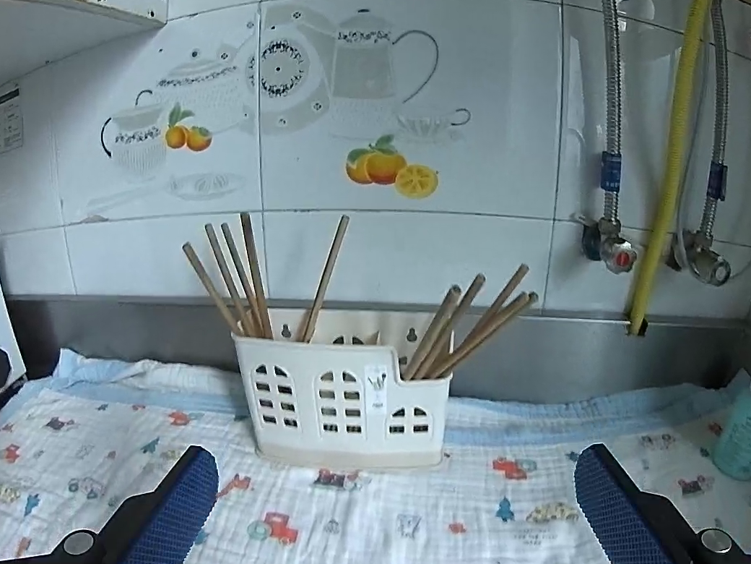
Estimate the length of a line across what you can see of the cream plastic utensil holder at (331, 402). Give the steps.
Real size ≈ 18.9 cm
Edges: (245, 388), (448, 391)
Size in pixels = √((448 - 245)² + (391 - 388)²) = 203 px
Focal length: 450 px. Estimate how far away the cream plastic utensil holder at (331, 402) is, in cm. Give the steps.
Depth = focal length · real size / size in pixels = 450 · 18.9 / 203 = 41.9 cm
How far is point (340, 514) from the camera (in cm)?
37.1
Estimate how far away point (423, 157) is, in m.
0.454
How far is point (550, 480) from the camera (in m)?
0.406
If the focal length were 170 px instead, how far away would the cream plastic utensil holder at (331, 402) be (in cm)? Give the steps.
Depth = focal length · real size / size in pixels = 170 · 18.9 / 203 = 15.8 cm
